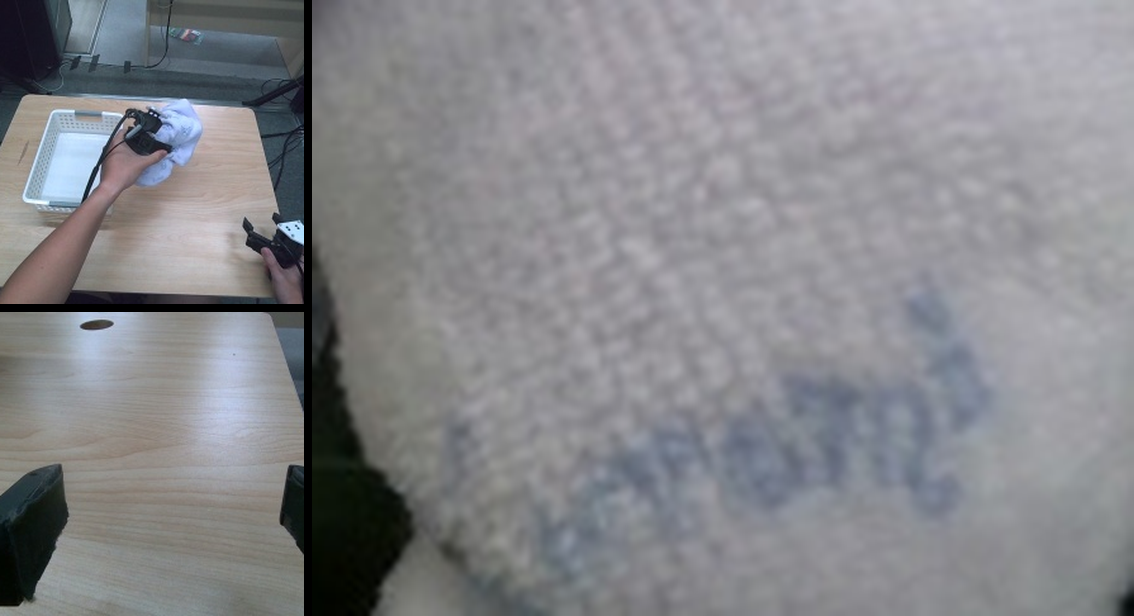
[INFO] lens-to-cloth at (726, 367) distance: 6.1cm
[INFO] the cloth at (726, 367) to pixel (702, 49) dist: 1.5cm
[INFO] Euclidean distance pixel (1065, 178) to pixel (1107, 442): 1.4cm
[INFO] line length pixel (1107, 313) to pixel (719, 477): 2.2cm
